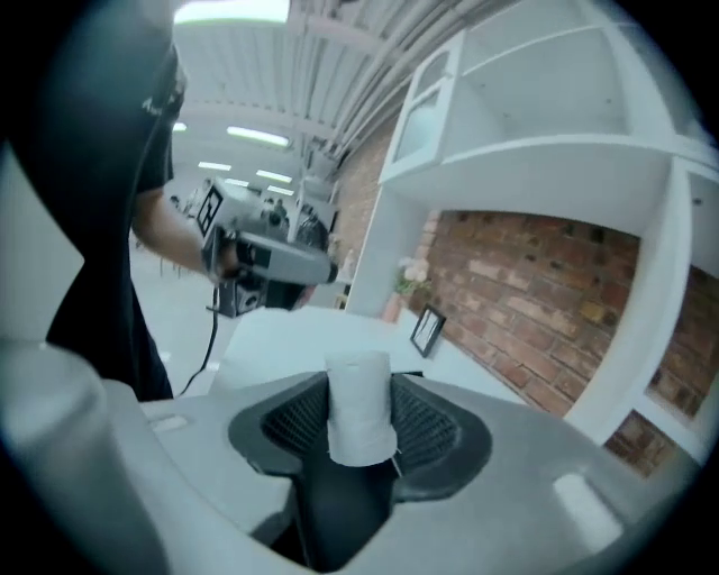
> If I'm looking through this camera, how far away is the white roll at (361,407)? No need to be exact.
~90 mm
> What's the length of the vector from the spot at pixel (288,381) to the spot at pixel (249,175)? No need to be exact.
~5639 mm
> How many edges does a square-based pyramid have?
Eight edges
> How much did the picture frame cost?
The photo can't tell us what the frame cost.
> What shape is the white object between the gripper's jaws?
It is roughly a cylinder.
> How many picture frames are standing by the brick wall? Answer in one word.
One
